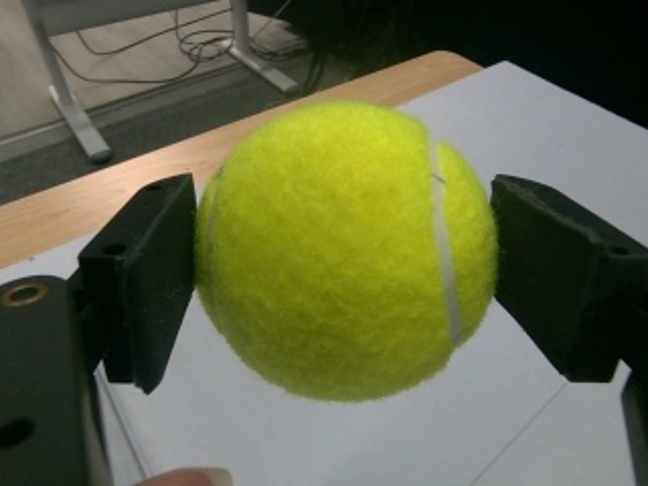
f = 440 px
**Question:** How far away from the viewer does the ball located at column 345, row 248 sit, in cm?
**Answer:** about 6.5 cm

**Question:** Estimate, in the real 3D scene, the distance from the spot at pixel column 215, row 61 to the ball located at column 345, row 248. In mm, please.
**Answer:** about 2191 mm

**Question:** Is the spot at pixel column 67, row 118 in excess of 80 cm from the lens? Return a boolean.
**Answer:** true

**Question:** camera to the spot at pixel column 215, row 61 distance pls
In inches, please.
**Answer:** about 79.7 in

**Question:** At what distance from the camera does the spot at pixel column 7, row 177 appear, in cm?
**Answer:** about 140.0 cm

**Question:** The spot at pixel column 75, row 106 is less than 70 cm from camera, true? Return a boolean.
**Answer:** false

